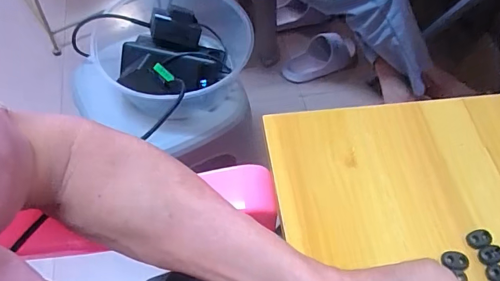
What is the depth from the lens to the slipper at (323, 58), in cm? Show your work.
Edges: (281, 71), (355, 44)
True span across the line of sight: about 21.0 cm
Span in the image = sqrt((355 - 281)^2 + (71 - 44)^2) = 79 px
Focal length: about 410 px
Depth = focal length * true span / span in the image = 410 * 21.0 / 79 = 109.0 cm
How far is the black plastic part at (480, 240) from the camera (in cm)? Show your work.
Edges: (465, 238), (492, 238)
True span across the line of sight: about 2.3 cm
Span in the image = 492 - 465 = 27 px
Depth = focal length * true span / span in the image = 410 * 2.3 / 27 = 34.9 cm
